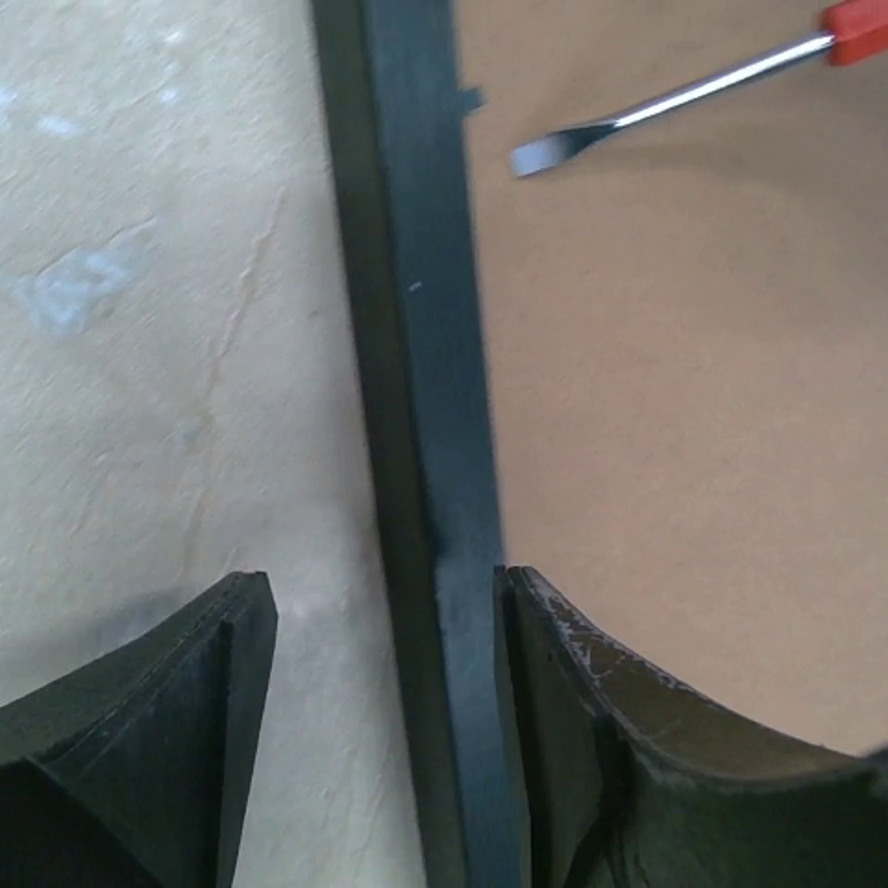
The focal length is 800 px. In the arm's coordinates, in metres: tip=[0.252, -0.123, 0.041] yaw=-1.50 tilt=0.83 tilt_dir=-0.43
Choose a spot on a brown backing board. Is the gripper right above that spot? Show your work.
Brown backing board: at (842, 295)
Going straight down, the gripper lands at: (323, 548)
Gap right in the image ≈ 0.146 m
Gap up in the image ≈ 0.060 m
Image right, in the arm's axes = (cos(yaw), sin(yaw)) = (cos(-1.50), sin(-1.50)) = (0.071, -0.997)
Image up, in the arm's axes = (-sin(yaw), cos(yaw)) = (0.997, 0.071)
Move = gap right · image right + gap up · image up = 0.146 · (0.071, -0.997) + 0.060 · (0.997, 0.071) = (0.070, -0.141) m
Target = tip + move = (0.252, -0.123) + (0.070, -0.141) = (0.322, -0.264) m
Distance to move = √(0.070² + (-0.141)²) = 0.157 m
Lined up (within 0.02 m)? 0.157 ≥ 0.02, so no
